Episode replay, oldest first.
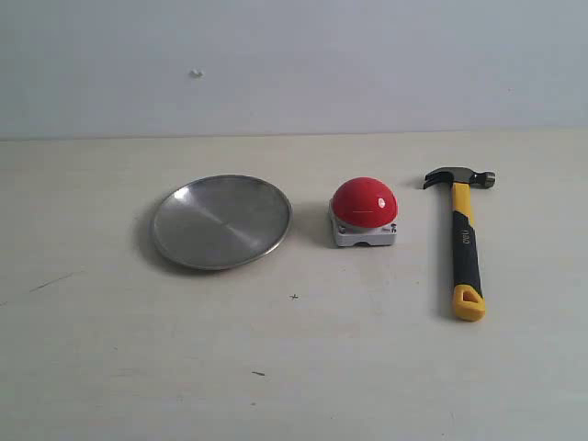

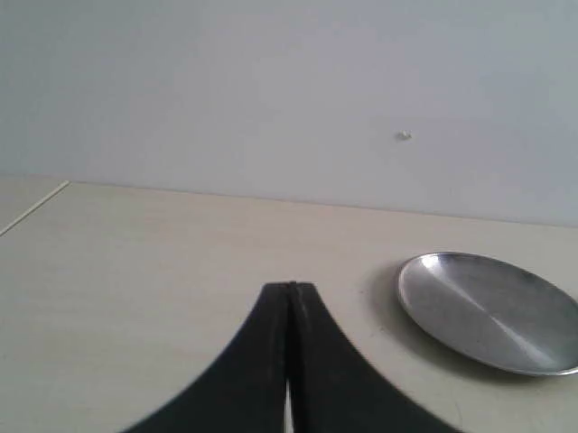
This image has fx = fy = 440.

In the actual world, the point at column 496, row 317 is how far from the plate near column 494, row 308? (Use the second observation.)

1.5 cm

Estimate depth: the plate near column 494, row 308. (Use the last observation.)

48.8 cm

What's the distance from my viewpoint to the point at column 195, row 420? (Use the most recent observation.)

6.0 cm

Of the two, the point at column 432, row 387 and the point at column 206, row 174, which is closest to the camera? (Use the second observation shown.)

The point at column 432, row 387

